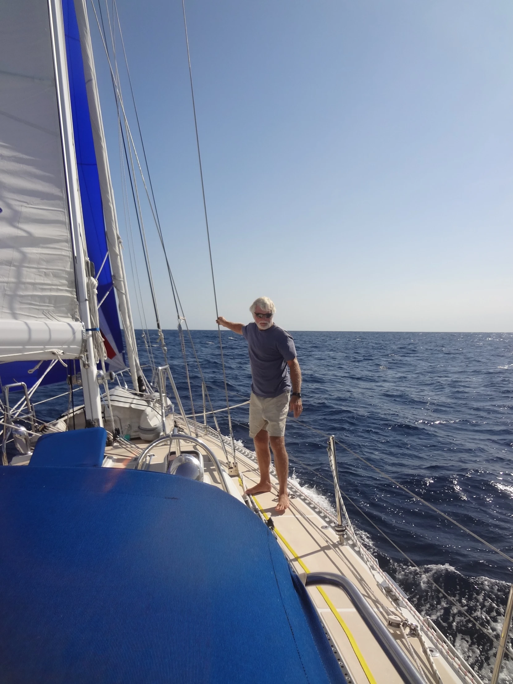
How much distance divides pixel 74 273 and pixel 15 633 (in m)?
2.59

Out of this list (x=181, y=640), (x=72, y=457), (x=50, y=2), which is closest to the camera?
(x=181, y=640)

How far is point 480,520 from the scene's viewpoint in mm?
4668

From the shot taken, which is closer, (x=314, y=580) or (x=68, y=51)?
(x=314, y=580)

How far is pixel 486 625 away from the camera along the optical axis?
3041 millimetres

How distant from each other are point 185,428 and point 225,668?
12.9ft

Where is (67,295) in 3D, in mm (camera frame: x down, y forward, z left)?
(-371, 2713, 1521)

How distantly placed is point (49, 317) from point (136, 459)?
129 cm

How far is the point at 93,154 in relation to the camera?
202 inches

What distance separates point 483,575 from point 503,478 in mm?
2800

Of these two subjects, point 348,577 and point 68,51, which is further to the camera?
point 68,51

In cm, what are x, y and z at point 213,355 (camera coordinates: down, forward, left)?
(87, 2228, 284)

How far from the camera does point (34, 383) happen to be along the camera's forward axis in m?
4.03

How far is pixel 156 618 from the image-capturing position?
65 centimetres

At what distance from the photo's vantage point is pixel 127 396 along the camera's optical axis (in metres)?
4.59

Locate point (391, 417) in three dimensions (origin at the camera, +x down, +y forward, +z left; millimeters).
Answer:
(2085, 9367, -3755)

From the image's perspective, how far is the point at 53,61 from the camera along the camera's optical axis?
8.34 ft

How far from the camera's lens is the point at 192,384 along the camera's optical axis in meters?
12.5

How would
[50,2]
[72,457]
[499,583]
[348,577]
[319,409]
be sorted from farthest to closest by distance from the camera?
[319,409] > [499,583] > [50,2] > [348,577] > [72,457]

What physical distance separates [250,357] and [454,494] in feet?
15.2

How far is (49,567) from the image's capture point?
0.72m

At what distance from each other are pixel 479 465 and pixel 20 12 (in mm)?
8437

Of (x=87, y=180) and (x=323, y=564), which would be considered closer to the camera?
(x=323, y=564)
